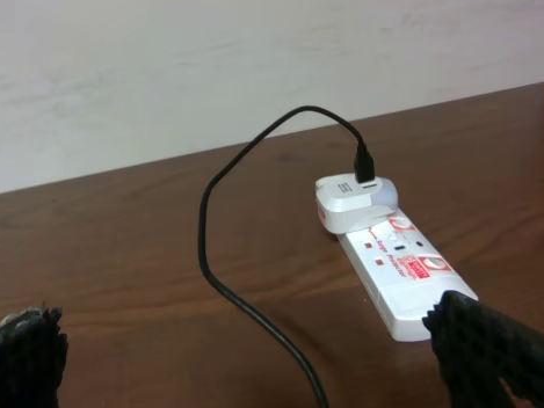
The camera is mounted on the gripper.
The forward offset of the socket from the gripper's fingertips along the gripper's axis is 17.6 centimeters.
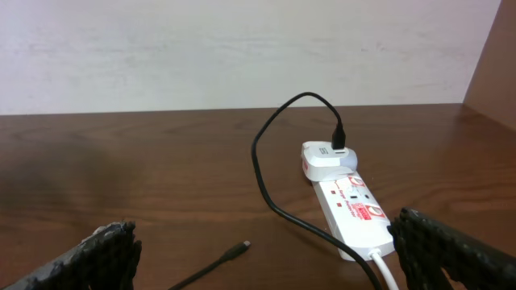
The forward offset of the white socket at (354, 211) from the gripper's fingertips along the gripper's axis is 16.6 centimeters.
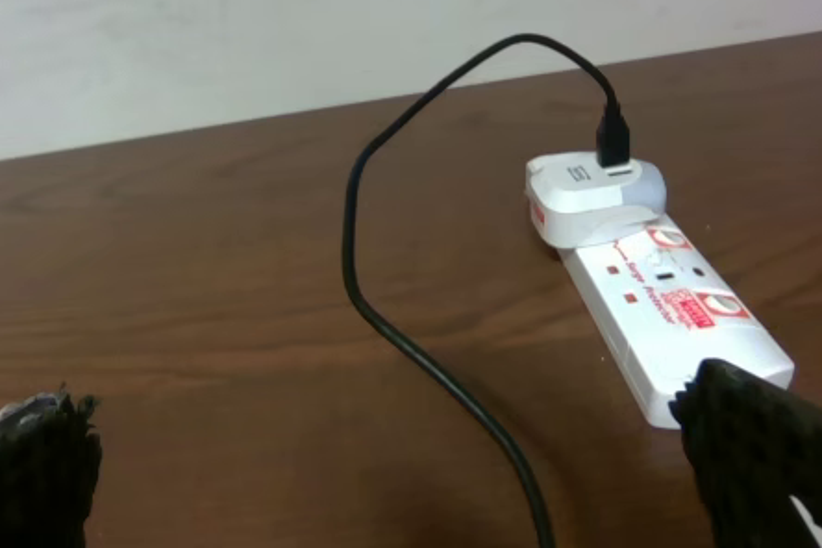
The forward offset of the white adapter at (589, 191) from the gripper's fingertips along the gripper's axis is 22.4 centimeters.
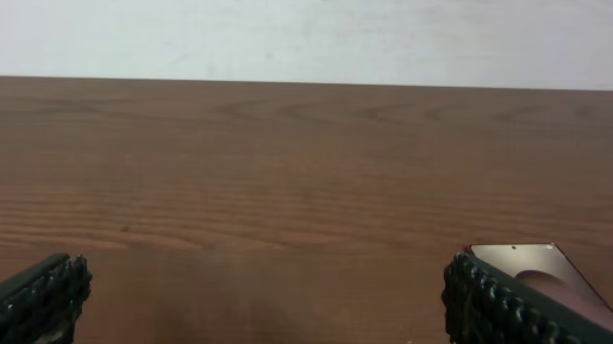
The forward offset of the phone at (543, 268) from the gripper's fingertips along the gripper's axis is 15.7 centimeters.
